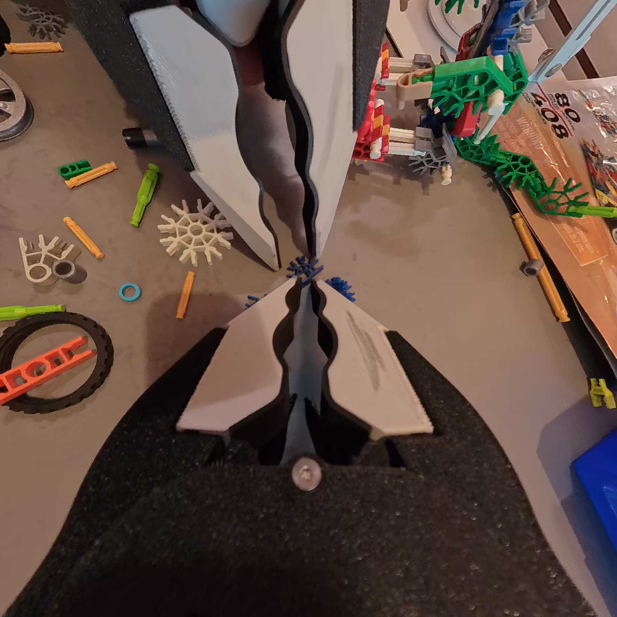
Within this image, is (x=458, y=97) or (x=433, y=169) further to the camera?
(x=433, y=169)

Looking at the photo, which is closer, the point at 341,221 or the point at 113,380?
the point at 113,380

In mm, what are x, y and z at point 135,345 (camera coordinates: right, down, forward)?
(-86, 19, 129)

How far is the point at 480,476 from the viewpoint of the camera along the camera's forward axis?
0.06 metres

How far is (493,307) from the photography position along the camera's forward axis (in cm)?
18.1

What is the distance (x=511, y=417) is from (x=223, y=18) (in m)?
0.25

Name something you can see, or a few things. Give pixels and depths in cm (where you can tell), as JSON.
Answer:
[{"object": "grey table", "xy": [417, 283], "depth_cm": 17.2}, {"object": "built model", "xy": [467, 100]}, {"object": "white snowflake connector", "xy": [195, 232], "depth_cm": 14.6}]

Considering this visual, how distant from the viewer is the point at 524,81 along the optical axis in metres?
0.14

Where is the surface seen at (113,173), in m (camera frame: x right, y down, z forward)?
(-0.108, -0.075, 0.144)

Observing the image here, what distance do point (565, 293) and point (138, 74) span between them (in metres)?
0.28

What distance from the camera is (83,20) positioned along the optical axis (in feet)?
0.23

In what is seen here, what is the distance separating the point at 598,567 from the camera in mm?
158

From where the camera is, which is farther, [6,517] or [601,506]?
[601,506]

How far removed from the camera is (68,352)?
120 mm

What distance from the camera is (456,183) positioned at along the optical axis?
19.7cm

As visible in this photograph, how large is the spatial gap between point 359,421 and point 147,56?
0.12 metres

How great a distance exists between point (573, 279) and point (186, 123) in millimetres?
249

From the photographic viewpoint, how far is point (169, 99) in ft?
0.28
